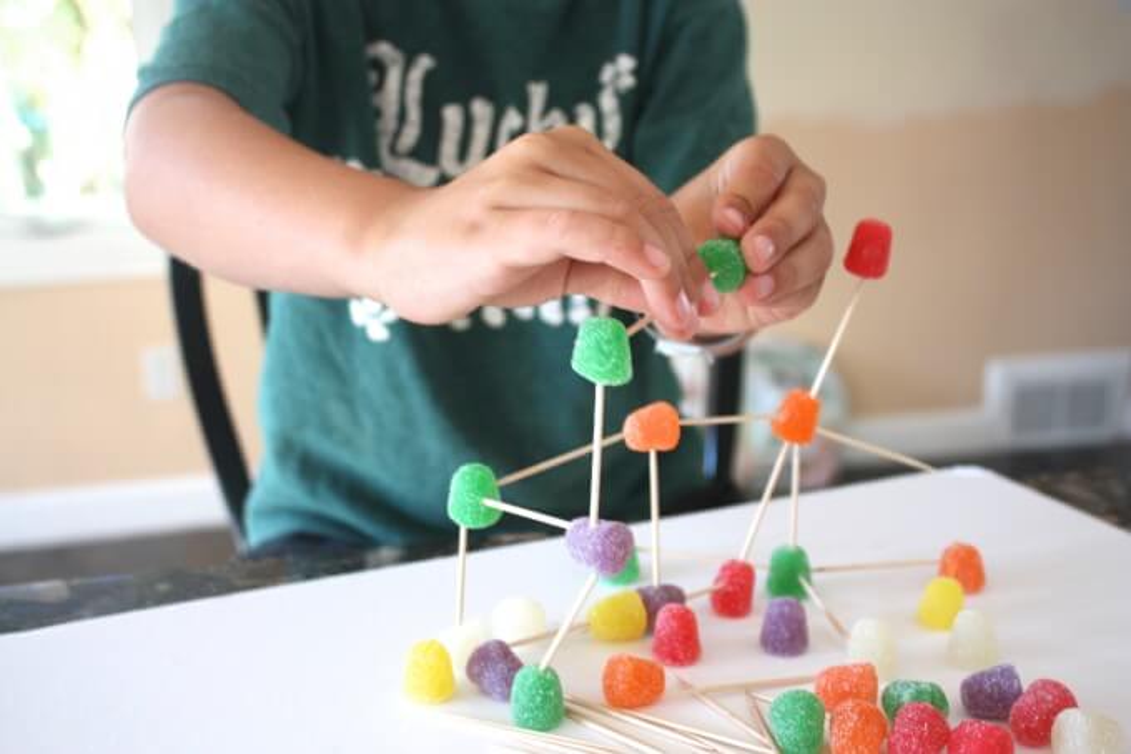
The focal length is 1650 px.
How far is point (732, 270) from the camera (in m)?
0.56
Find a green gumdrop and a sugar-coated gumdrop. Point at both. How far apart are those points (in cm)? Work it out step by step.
Green gumdrop: at (913, 694), depth ≈ 50.1 cm
Sugar-coated gumdrop: at (1040, 711), depth ≈ 48.8 cm
Difference in the image plane ≈ 3.5 cm
Depth difference = 50.1 − 48.8 = 1.3 cm
Straight-line distance = √(difference in the image plane² + depth difference²) = √(3.5² + 1.3²) = 3.7 cm
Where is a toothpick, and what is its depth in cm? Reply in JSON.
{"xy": [762, 505], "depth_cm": 57.7}
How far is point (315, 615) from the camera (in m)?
0.56
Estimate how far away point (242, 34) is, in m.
0.66
